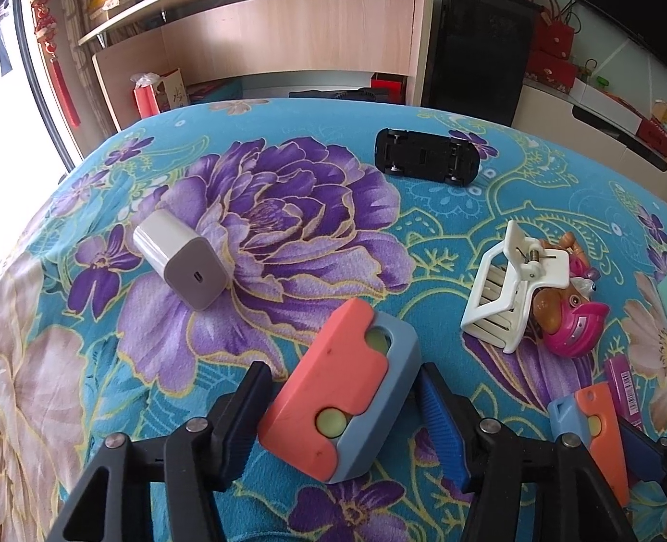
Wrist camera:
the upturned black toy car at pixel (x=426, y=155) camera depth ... 18.8 cm.
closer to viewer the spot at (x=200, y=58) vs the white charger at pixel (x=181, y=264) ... The white charger at pixel (x=181, y=264).
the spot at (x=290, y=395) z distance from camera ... 9.4 cm.
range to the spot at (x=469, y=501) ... 8.1 cm.
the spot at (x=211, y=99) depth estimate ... 115.2 cm.
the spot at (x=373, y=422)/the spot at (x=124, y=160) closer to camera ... The spot at (x=373, y=422).
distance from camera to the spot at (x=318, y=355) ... 10.4 cm.
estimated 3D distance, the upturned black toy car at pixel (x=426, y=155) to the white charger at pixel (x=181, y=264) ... 16.7 cm.
